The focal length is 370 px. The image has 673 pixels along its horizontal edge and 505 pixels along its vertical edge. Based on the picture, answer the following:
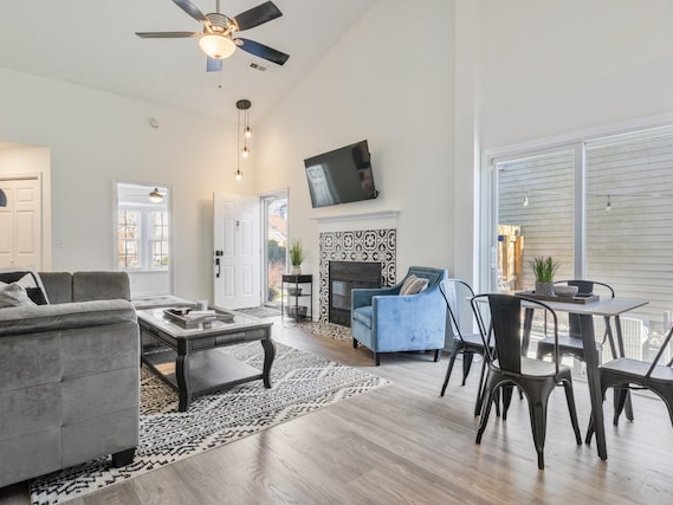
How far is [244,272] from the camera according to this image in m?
6.74

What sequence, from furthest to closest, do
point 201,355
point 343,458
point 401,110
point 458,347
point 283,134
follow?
point 283,134 → point 401,110 → point 201,355 → point 458,347 → point 343,458

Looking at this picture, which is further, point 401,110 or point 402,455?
point 401,110

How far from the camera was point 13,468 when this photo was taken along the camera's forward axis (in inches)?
62.1

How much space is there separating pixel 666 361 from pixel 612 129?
1.85 meters

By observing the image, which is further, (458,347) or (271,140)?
(271,140)

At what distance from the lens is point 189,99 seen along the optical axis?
19.3 feet

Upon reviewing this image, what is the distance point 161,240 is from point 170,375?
17.5 ft

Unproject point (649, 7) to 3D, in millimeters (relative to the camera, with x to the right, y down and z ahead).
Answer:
(2328, -1825, 2895)

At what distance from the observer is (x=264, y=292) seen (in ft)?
23.4

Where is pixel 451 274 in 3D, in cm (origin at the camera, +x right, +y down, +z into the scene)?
(123, 24, 409)

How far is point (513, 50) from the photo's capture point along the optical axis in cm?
371

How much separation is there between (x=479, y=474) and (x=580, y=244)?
91.7 inches

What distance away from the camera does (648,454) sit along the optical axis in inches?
83.9

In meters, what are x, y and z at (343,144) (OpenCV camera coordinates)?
(0.09, -1.53, 5.32)

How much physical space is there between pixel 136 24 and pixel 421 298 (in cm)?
450

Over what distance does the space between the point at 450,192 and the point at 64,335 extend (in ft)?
11.9

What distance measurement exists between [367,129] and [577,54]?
238 cm

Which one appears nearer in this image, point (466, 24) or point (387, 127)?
point (466, 24)

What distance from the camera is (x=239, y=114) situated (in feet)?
21.6

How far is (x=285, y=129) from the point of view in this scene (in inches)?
249

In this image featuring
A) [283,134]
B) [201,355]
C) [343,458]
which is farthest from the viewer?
[283,134]

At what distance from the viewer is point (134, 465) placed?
190 cm
